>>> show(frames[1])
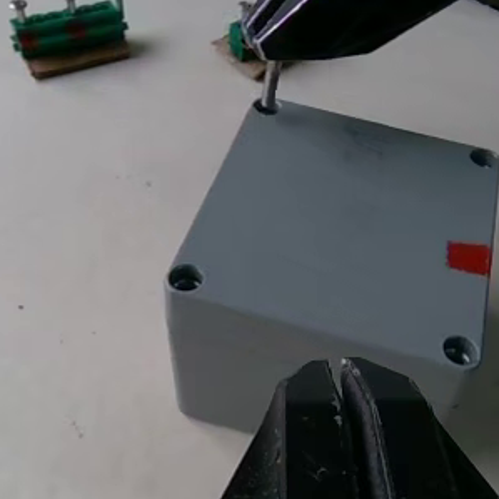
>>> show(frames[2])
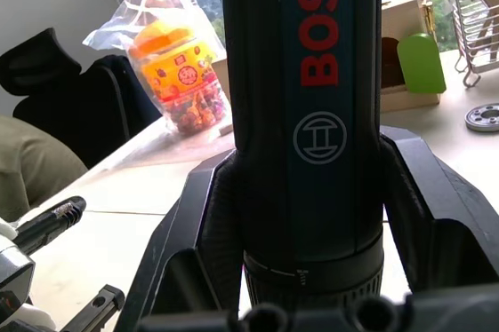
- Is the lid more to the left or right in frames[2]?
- Left.
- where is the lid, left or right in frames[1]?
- Right.
